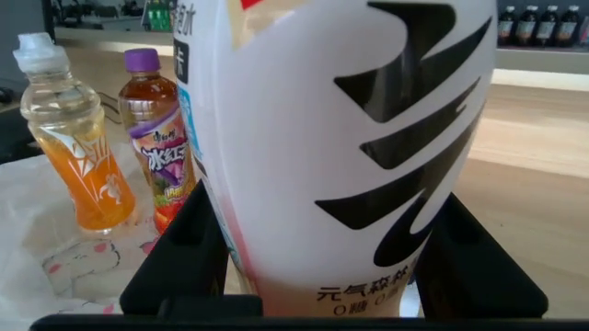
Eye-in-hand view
[request] What depth does the camera see the spot at pixel (399, 231) at? Reply in plain English.
[reply] The spot at pixel (399, 231) appears at a camera distance of 7.2 cm.
[request] For this image, determine the depth of the orange bottle at (79, 151). Reply in plain English.
[reply] The camera is separated from the orange bottle at (79, 151) by 31.2 cm.
[request] distance from camera to the spot at pixel (285, 197)? Reply in plain English.
[reply] The spot at pixel (285, 197) appears at a camera distance of 6.3 cm.
